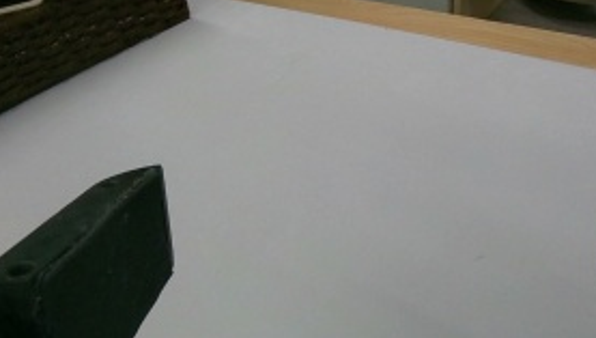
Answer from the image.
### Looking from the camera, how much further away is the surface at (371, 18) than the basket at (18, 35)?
92mm.

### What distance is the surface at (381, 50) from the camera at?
428mm.

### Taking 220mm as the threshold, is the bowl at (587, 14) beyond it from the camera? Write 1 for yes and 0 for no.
I can't answer that: there isn't a bowl in the photo.

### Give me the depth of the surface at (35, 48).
446mm.

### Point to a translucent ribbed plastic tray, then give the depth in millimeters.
I can't answer that: there isn't a translucent ribbed plastic tray in the photo.

